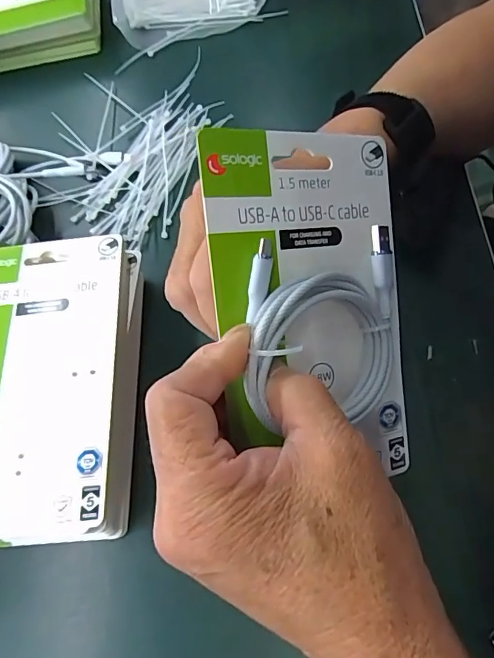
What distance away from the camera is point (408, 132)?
284 mm

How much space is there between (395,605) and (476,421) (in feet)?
0.566

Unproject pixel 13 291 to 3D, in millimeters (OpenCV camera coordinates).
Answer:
(-145, -26, 327)

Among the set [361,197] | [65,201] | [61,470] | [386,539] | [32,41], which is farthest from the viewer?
[32,41]

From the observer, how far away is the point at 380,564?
156 mm

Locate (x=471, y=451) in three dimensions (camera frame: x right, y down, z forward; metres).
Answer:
(0.145, 0.077, 0.286)

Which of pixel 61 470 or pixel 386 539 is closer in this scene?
pixel 386 539

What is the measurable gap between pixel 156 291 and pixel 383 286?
0.204 m

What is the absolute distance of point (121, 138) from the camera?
430 mm

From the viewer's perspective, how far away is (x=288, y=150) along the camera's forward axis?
0.215 metres

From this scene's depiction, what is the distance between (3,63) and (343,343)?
0.456 m

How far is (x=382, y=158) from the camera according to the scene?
0.232 metres

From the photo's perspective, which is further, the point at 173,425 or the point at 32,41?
the point at 32,41

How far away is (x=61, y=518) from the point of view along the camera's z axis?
0.884 ft

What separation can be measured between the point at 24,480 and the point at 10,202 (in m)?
0.214

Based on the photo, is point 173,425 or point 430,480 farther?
point 430,480

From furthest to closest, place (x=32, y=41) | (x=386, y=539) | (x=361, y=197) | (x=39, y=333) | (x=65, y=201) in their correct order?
1. (x=32, y=41)
2. (x=65, y=201)
3. (x=39, y=333)
4. (x=361, y=197)
5. (x=386, y=539)

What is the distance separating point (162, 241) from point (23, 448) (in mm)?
177

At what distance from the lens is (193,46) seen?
445 mm

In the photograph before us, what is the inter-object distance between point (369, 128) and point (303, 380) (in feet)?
0.567

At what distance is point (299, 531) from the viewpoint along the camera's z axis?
15.7cm

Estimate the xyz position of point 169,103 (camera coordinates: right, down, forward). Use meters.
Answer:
(-0.064, -0.205, 0.429)

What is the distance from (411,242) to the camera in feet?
1.044
